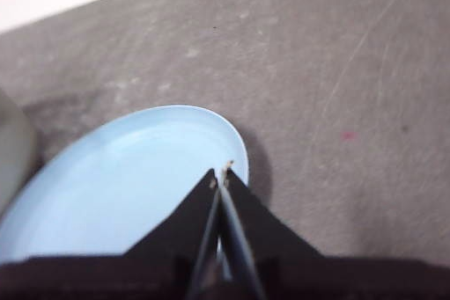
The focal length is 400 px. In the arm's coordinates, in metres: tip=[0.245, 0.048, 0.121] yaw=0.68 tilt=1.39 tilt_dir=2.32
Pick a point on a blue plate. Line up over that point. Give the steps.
Blue plate: at (108, 193)
Spot straight below the gripper: below the picture
Offset right in the picture ≈ -0.132 m
Offset up in the picture ≈ 0.131 m
Picture right, in the arm's axes = (cos(yaw), sin(yaw)) = (cos(0.68), sin(0.68)) = (0.778, 0.629)
Picture up, in the arm's axes = (-sin(yaw), cos(yaw)) = (-0.629, 0.778)
Move = offset right · picture right + offset up · picture up = -0.132 · (0.778, 0.629) + 0.131 · (-0.629, 0.778) = (-0.185, 0.019) m
Goal = tip + move = (0.245, 0.048) + (-0.185, 0.019) = (0.060, 0.067) m
Length of the move = √((-0.185)² + 0.019²) = 0.186 m
Lined up before the move (within 0.02 m)? 0.186 ≥ 0.02, so no
